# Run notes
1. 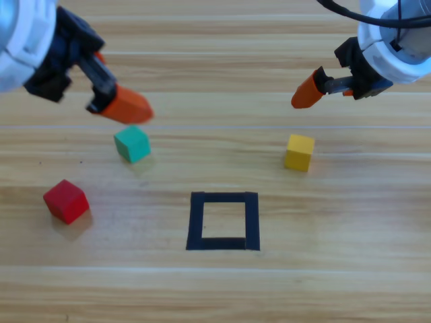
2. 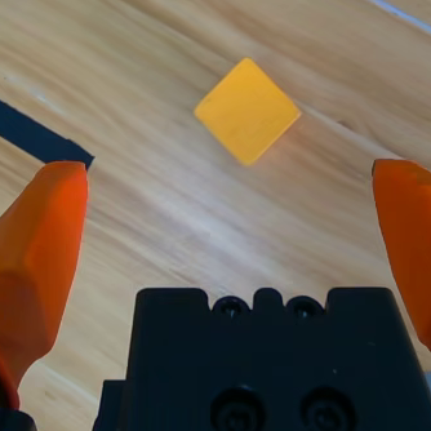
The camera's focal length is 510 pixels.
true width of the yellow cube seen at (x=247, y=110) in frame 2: 3.9 centimetres.
